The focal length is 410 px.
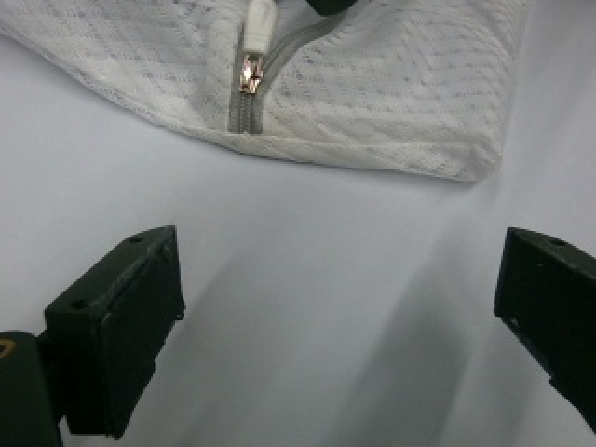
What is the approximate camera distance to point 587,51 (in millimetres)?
171

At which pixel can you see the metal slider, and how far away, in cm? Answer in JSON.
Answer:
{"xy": [250, 71], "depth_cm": 13.9}

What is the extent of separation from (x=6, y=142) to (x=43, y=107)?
1.7 centimetres

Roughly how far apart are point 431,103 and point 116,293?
0.405ft

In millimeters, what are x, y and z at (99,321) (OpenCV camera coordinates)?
(-28, 14, 57)

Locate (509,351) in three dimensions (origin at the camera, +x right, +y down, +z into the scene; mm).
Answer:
(59, 36, 112)

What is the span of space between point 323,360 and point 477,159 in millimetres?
84

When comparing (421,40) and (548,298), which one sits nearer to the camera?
(548,298)

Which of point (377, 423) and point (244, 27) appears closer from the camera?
point (377, 423)

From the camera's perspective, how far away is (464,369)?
0.357ft

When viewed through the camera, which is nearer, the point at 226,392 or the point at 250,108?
the point at 226,392

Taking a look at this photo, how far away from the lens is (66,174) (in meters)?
0.13

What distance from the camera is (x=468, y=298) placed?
0.387ft

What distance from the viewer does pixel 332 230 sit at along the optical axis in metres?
0.13

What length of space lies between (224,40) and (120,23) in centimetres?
3.7

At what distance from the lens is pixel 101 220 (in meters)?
0.12

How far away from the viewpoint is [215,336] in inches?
4.30

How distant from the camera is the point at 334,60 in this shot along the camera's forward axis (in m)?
0.15
